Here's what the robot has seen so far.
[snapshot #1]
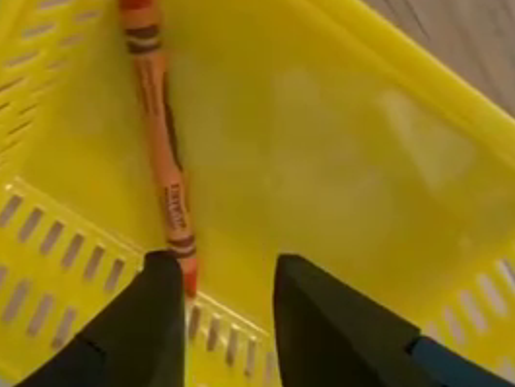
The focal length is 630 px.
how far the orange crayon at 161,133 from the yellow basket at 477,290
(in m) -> 0.100 meters
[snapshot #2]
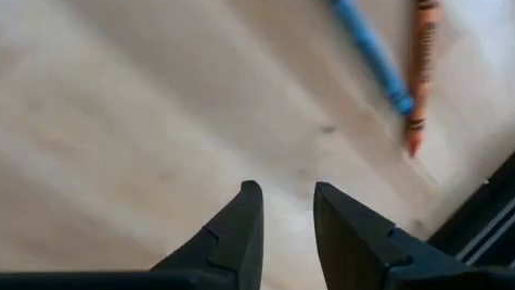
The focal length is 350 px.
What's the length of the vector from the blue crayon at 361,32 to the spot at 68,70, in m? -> 0.120 meters
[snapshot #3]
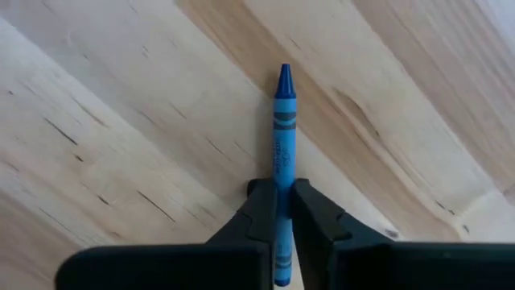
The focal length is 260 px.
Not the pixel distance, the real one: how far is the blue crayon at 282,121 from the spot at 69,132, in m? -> 0.078 meters
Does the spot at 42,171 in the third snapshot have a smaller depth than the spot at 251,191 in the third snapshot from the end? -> Yep
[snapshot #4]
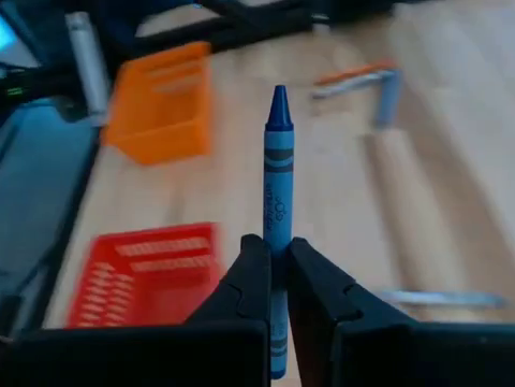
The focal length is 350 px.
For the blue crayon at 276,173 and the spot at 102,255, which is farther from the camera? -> The spot at 102,255
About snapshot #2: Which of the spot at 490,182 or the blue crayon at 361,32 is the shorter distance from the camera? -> The blue crayon at 361,32
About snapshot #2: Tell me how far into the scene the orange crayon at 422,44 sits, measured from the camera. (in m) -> 0.167 meters
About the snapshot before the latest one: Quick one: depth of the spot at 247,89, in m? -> 0.093 meters
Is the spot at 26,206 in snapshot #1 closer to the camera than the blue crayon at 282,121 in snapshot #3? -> Nope
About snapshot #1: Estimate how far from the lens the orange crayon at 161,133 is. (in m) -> 0.166 meters
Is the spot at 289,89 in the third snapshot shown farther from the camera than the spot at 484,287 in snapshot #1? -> Nope
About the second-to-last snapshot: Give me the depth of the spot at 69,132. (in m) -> 0.095 meters
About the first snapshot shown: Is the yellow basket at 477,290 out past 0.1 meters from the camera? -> Yep
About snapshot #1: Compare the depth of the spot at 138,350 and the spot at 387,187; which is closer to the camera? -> The spot at 138,350
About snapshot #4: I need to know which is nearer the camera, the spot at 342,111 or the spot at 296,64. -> The spot at 342,111
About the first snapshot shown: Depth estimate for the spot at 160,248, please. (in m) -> 0.191 meters
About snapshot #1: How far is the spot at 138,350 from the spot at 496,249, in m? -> 0.142 meters
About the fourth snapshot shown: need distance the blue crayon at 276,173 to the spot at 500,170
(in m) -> 0.292 meters
